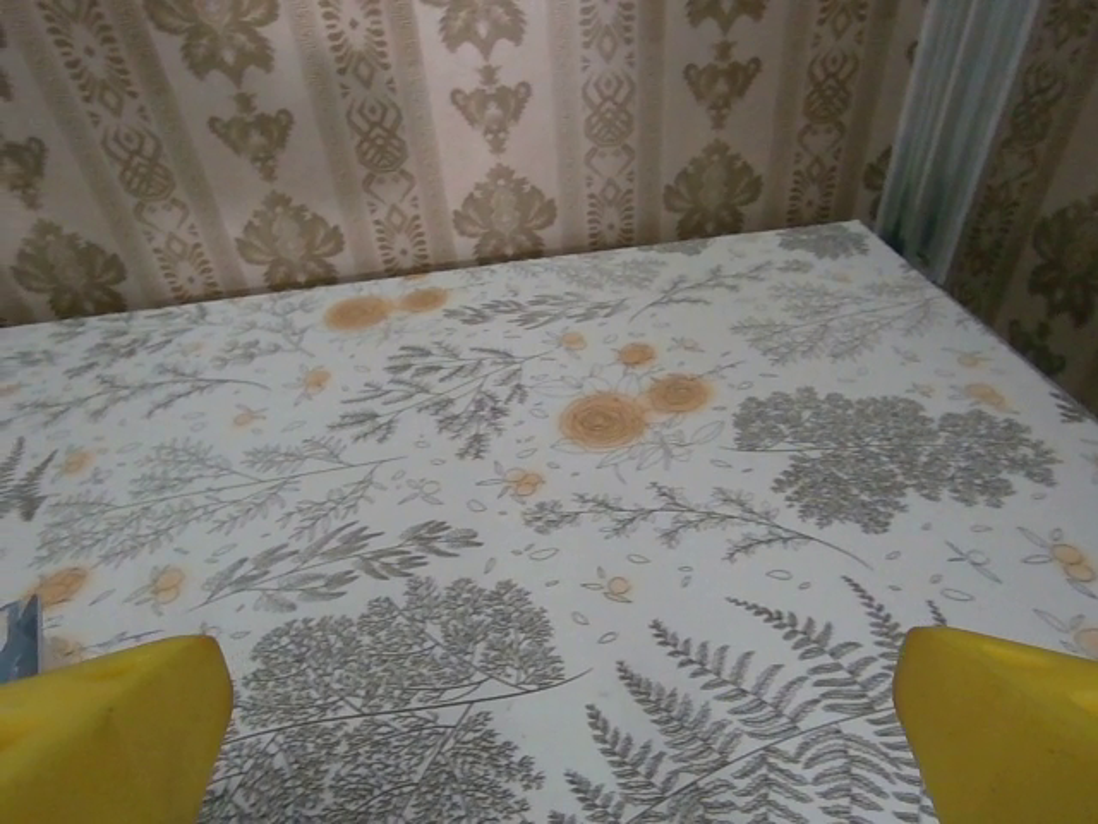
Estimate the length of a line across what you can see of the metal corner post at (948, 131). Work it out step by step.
Real span ~ 5.6 cm
Opposite edges: (902, 118), (991, 143)
Apparent span = sqrt((991 - 902)**2 + (143 - 118)**2) = 92 px
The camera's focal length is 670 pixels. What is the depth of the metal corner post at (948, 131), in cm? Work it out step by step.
Depth = focal length * real span / apparent span = 670 * 5.6 / 92 = 40.8 cm
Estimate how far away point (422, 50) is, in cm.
37.8
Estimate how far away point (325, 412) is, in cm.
33.7
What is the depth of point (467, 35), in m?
0.38
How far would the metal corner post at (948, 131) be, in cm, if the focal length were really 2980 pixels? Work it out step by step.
Depth = focal length * real span / apparent span = 2980 * 5.6 / 92 = 181.4 cm
